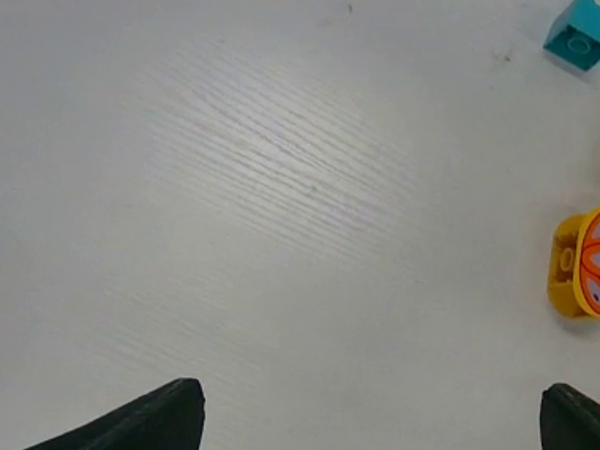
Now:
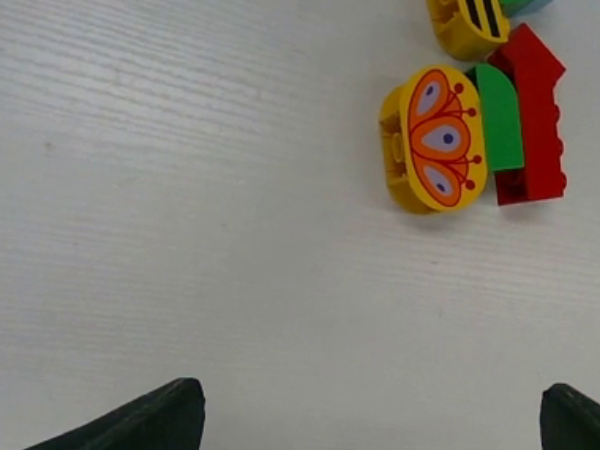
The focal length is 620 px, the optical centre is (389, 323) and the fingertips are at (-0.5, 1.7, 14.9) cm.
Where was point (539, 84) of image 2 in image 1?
out of view
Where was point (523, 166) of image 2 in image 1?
out of view
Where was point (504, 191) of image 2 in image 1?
out of view
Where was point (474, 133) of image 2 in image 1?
out of view
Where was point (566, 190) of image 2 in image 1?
out of view
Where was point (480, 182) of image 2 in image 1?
out of view
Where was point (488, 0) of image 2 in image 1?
out of view
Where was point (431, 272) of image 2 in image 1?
[564, 366]
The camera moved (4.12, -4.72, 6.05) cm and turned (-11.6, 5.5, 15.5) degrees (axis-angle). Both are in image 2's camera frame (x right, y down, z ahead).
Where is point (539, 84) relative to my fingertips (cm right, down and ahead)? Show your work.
In image 1: out of view, so can't triangulate
Depth by eye: about 28.4 cm
Right of the camera = (x - centre x) * depth / focal length = (539 - 389) * 28.4 / 620 = 6.9 cm
Down from the camera = (y - centre y) * depth / focal length = (84 - 323) * 28.4 / 620 = -10.9 cm
From the fingertips = (right, down, depth) - fingertips = (6.9, -10.9, 28.4) - (-0.5, 1.7, 14.9) = (7.4, -12.6, 13.5) cm
Between the fingers? no
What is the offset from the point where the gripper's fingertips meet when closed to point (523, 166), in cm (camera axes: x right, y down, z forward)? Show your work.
In image 1: out of view, so can't triangulate
Depth by eye: about 28.6 cm
Right of the camera = (x - centre x) * depth / focal length = (523 - 389) * 28.6 / 620 = 6.2 cm
Down from the camera = (y - centre y) * depth / focal length = (166 - 323) * 28.6 / 620 = -7.2 cm
From the fingertips = (right, down, depth) - fingertips = (6.2, -7.2, 28.6) - (-0.5, 1.7, 14.9) = (6.7, -8.9, 13.7) cm
Between the fingers? no
